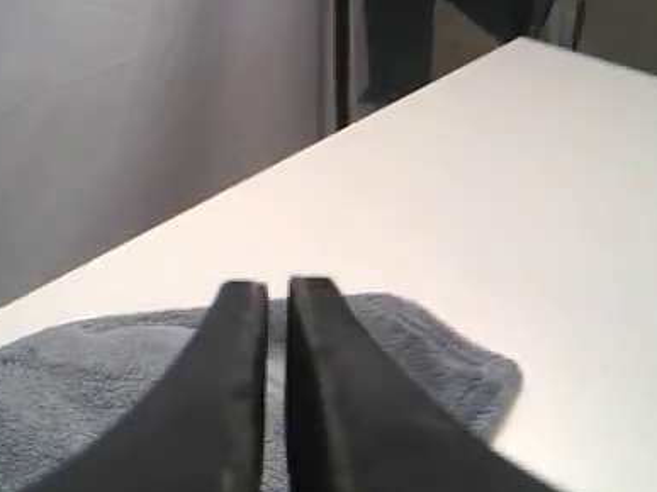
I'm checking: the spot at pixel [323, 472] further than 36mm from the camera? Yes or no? Yes
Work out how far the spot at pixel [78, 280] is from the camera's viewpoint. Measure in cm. 50.4cm
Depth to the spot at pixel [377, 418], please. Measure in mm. 81mm
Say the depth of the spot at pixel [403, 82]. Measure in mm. 1314mm
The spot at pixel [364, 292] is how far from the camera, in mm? 503mm
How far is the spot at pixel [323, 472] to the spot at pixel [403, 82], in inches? 50.2in
